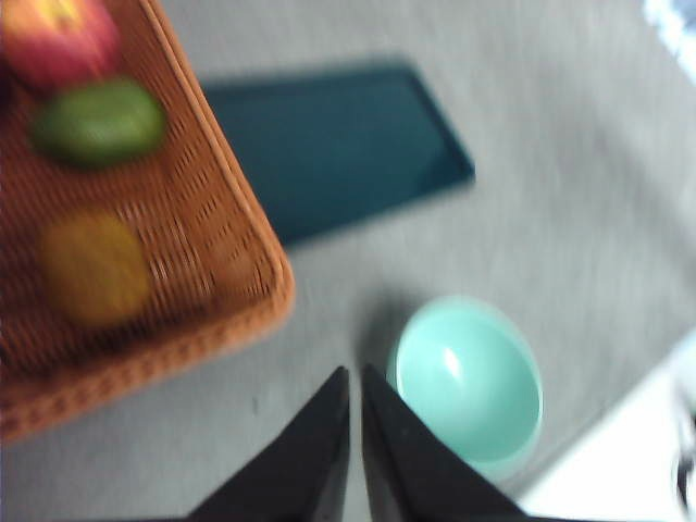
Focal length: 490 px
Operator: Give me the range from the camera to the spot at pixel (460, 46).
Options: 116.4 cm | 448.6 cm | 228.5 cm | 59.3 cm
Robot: 59.3 cm
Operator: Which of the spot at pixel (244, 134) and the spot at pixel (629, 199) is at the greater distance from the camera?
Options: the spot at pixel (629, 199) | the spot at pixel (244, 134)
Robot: the spot at pixel (629, 199)
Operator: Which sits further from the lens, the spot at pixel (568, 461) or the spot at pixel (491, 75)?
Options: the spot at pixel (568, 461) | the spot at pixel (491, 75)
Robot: the spot at pixel (491, 75)
